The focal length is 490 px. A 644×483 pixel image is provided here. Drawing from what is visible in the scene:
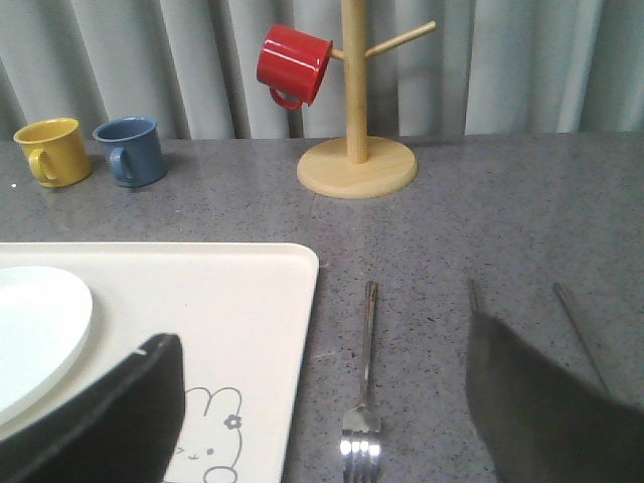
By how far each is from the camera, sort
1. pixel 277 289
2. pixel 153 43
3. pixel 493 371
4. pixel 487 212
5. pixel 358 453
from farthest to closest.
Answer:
pixel 153 43 > pixel 487 212 > pixel 277 289 > pixel 358 453 > pixel 493 371

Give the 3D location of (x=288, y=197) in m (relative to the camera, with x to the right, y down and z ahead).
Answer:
(-0.035, -0.037, 0.570)

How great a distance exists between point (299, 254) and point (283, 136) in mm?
302

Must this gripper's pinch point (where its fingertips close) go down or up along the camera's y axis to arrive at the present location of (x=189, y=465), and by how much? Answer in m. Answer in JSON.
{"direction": "down", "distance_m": 0.114}

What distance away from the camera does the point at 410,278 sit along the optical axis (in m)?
0.44

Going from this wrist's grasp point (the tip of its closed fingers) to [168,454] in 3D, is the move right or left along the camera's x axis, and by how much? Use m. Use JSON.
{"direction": "left", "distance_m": 0.035}

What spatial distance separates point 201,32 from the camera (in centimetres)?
65.5

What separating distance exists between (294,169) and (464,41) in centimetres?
26.3

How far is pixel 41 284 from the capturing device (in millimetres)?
449

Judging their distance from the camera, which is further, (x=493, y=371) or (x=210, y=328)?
(x=210, y=328)

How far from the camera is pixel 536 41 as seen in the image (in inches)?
23.84

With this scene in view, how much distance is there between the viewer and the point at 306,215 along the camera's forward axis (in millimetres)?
536

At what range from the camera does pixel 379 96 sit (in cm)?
68.6

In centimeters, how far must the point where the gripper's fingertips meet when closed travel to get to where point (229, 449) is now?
23.5

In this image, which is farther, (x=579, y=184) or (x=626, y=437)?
(x=579, y=184)

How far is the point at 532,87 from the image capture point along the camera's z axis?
0.64 metres

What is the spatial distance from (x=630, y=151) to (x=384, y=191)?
305 millimetres

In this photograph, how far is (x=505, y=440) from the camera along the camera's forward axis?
0.323ft

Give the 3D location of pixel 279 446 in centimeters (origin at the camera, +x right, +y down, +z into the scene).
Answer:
(-2.5, 13.4, 30.9)

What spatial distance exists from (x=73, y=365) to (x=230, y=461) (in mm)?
154

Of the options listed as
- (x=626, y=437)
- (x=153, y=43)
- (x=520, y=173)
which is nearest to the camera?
(x=626, y=437)

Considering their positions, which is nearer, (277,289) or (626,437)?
(626,437)

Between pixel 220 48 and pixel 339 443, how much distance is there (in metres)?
0.55

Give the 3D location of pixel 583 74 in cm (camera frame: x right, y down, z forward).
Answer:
(32.4, -19.0, 61.4)

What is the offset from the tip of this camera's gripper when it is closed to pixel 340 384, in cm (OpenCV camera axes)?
(1.2, 7.8, 23.6)

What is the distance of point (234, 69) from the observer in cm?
68.8

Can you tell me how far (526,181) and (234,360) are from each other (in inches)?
15.03
